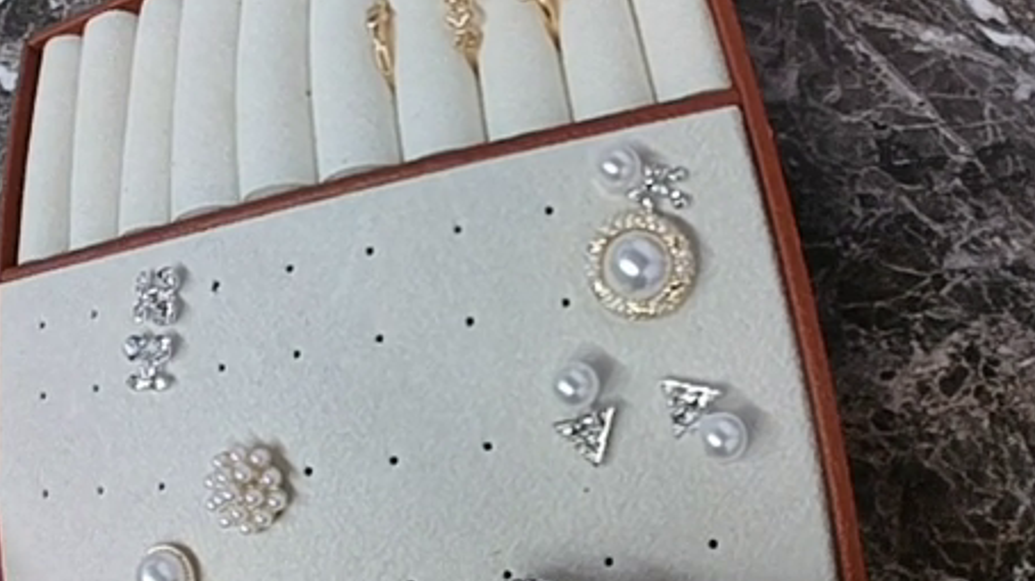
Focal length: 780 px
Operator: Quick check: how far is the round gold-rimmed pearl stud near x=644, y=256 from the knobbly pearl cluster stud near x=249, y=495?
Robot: ~7.0 cm.
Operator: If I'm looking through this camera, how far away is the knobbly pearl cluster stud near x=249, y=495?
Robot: ~11.1 cm.
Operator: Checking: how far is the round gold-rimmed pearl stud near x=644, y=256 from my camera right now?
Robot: ~10.9 cm.
